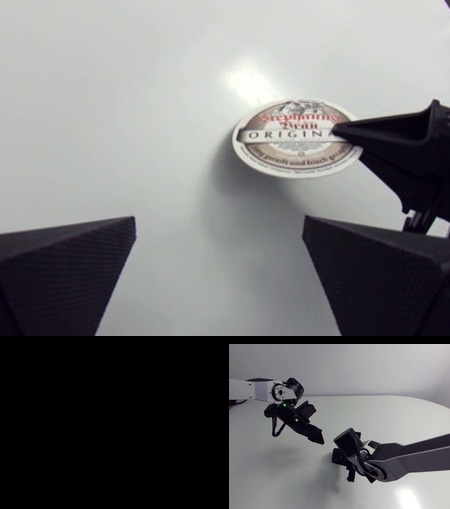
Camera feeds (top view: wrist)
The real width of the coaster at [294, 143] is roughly 7.9 centimeters.
